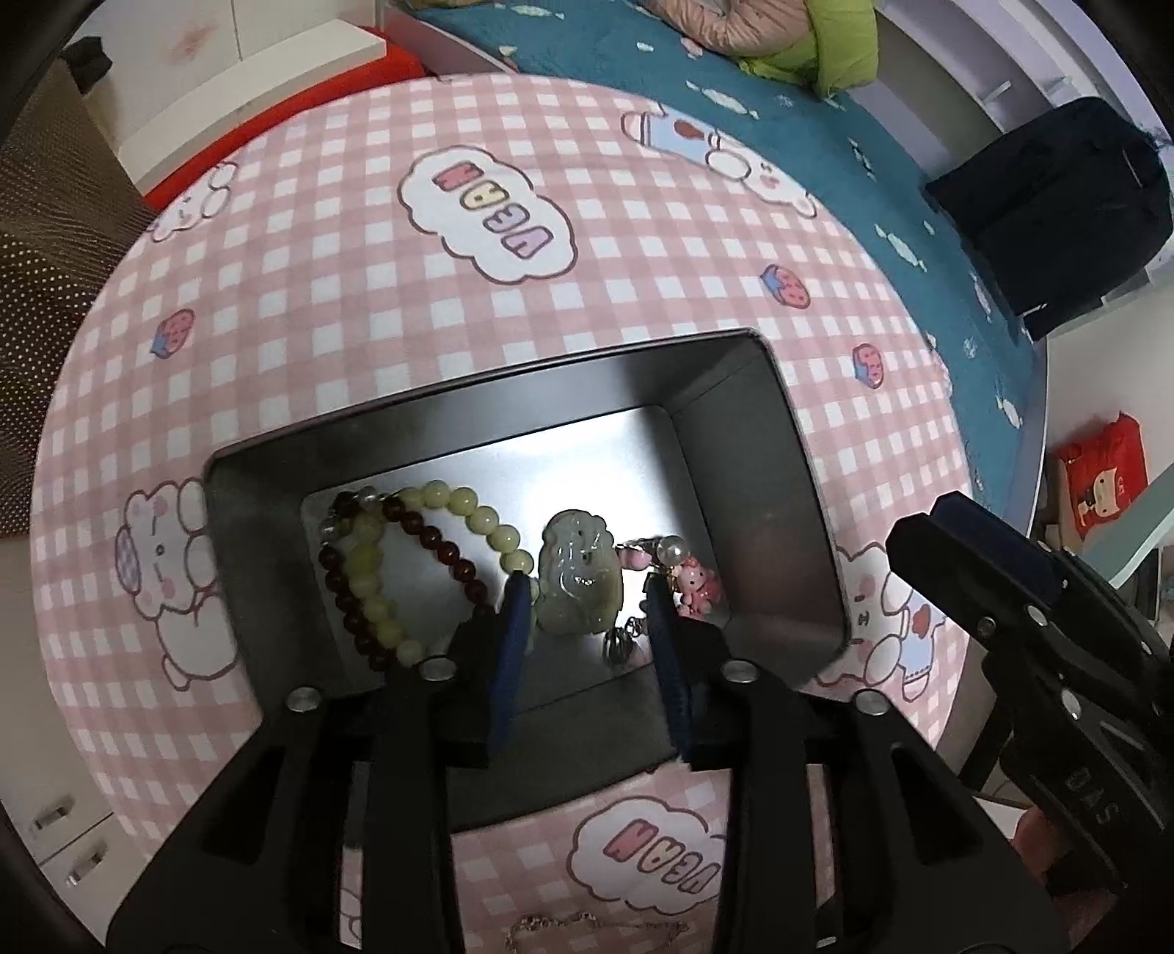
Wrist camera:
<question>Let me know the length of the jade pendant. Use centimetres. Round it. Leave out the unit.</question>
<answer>4</answer>
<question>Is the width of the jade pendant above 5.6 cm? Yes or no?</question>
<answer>No.</answer>
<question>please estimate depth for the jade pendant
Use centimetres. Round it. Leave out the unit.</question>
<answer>15</answer>
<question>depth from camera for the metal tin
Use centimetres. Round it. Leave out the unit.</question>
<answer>13</answer>
